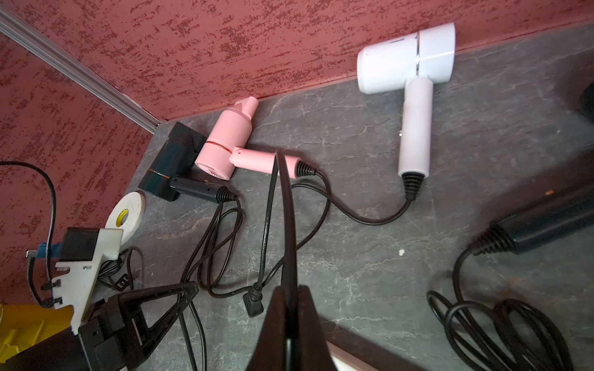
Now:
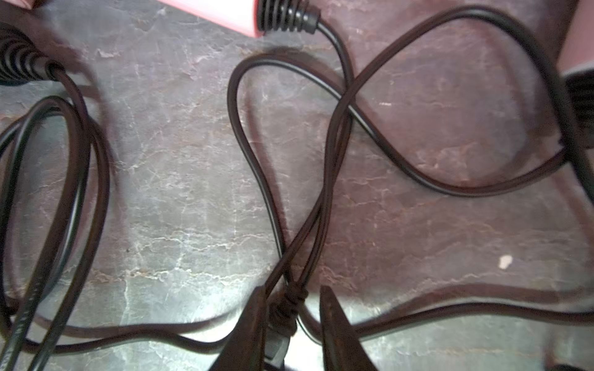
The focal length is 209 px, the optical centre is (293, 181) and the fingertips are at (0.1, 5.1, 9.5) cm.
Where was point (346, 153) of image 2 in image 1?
[329, 213]
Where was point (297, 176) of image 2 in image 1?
[312, 225]
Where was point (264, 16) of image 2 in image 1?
[297, 172]
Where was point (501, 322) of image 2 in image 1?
[404, 281]
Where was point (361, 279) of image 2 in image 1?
[339, 265]
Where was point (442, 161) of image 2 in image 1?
[368, 212]
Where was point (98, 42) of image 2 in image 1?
[247, 187]
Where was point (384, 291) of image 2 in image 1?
[350, 270]
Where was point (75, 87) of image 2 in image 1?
[240, 202]
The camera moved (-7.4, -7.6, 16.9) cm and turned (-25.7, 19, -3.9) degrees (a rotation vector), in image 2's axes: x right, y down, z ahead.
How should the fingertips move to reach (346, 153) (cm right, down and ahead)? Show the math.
Same point in image 1: (329, 213)
Lens distortion: small
Without the rotation = (329, 213) rotated by (25.7, -19, 3.9) degrees = (259, 116)
Parallax in x = 259 - 346 = -87 px
Pixels from centre = 259 - 293 = -34 px
Depth = (focal length · move right - pixels from centre · move ahead) / parallax = (209 · (-7.4) - (-34) · 16.9) / (-87) = (-1546.6 - (-574.6)) / (-87) = -972 / (-87) = 11.2 cm
Right of the camera = (x - centre x) · depth / focal length = (346 - 293) · 11.2 / 209 = 2.8 cm
Down from the camera = (y - centre y) · depth / focal length = (153 - 181) · 11.2 / 209 = -1.5 cm
From the fingertips = (right, down, depth) - fingertips = (2.8, -1.5, 11.2) - (0.1, 5.1, 9.5) = (2.7, -6.6, 1.7) cm
Between the fingers? no
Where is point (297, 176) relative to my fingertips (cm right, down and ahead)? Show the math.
Same point in image 1: (312, 225)
Lens distortion: small
Without the rotation = (312, 225) rotated by (25.7, -19, 3.9) degrees = (240, 127)
Parallax in x = 240 - 297 = -57 px
Pixels from centre = 240 - 293 = -53 px
Depth = (focal length · move right - pixels from centre · move ahead) / parallax = (209 · (-7.4) - (-53) · 16.9) / (-57) = (-1546.6 - (-895.7)) / (-57) = -650.9 / (-57) = 11.4 cm
Right of the camera = (x - centre x) · depth / focal length = (297 - 293) · 11.4 / 209 = 0.2 cm
Down from the camera = (y - centre y) · depth / focal length = (176 - 181) · 11.4 / 209 = -0.3 cm
From the fingertips = (right, down, depth) - fingertips = (0.2, -0.3, 11.4) - (0.1, 5.1, 9.5) = (0.1, -5.4, 1.9) cm
Between the fingers? no
